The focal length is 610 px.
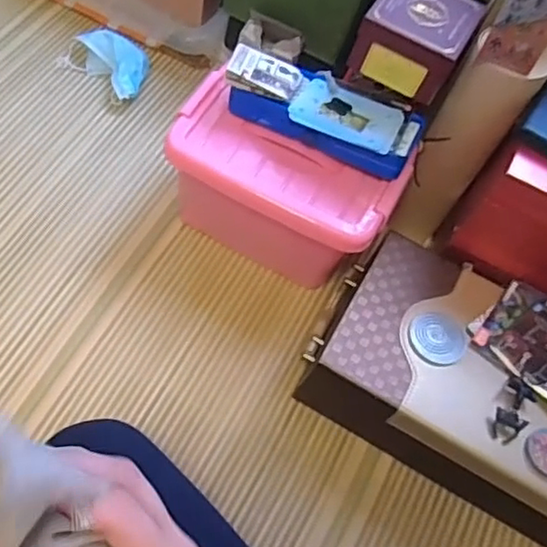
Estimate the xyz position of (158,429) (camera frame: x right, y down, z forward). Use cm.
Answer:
(-13.4, 17.8, 67.5)

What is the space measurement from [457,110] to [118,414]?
1.624ft

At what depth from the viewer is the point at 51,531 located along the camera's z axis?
22.7cm

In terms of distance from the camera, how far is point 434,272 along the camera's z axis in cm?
71.3

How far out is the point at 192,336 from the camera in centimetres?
72.9

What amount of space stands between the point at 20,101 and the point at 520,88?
641 millimetres

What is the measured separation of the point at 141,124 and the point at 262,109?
0.220 m

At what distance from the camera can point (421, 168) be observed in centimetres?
77.3

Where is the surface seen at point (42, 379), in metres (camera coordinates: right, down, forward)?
(-0.267, 0.123, 0.664)

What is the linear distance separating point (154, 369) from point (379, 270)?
0.917 feet

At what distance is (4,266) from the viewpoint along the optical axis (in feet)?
2.434

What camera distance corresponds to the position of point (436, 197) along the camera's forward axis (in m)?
0.796

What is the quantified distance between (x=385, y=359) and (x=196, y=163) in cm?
29.1

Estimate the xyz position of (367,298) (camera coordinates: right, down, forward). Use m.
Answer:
(0.094, 0.029, 0.677)

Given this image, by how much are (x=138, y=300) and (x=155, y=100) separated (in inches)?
12.42

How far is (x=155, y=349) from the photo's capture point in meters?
0.715

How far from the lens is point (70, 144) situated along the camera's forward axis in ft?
2.732

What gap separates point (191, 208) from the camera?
778 mm
